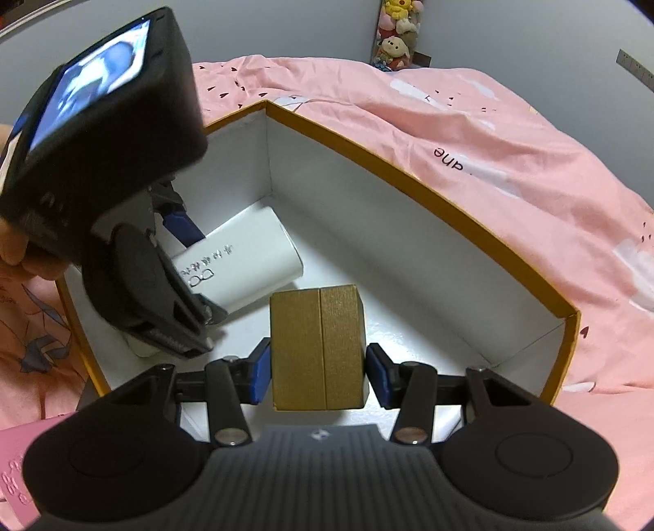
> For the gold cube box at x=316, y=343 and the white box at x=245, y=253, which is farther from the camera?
Between the white box at x=245, y=253 and the gold cube box at x=316, y=343, the one that lies farther from the camera is the white box.
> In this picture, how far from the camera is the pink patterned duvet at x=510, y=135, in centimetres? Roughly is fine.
The distance between the lens and the pink patterned duvet at x=510, y=135 is 39 cm.
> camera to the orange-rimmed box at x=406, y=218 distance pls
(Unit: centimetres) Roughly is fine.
In this image, the depth of the orange-rimmed box at x=406, y=218 is roughly 21 cm.
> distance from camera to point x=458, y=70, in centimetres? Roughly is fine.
Along the camera's viewing axis, point x=458, y=70 is 74 cm out.
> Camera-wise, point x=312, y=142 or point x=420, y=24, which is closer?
In the comparison between point x=312, y=142 and point x=420, y=24, the closer to the camera is point x=312, y=142.
